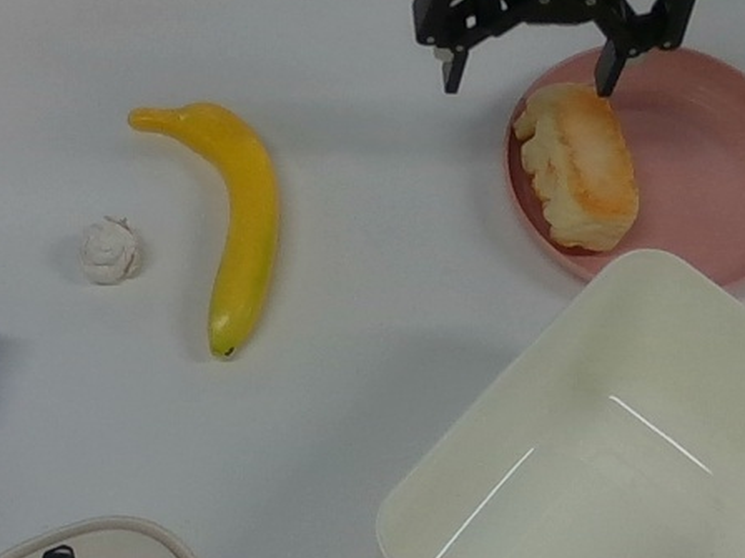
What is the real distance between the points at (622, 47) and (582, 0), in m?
0.057
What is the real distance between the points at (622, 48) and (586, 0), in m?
0.057
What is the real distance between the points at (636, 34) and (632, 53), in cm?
1.5
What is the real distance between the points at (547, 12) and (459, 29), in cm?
4.9
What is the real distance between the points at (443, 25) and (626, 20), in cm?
10.2
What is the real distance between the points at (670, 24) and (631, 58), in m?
0.038
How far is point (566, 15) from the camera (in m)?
0.824
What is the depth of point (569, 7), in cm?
81.9
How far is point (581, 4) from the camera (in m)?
0.815
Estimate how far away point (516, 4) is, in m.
0.809
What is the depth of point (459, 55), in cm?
85.1
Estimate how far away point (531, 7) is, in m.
0.806
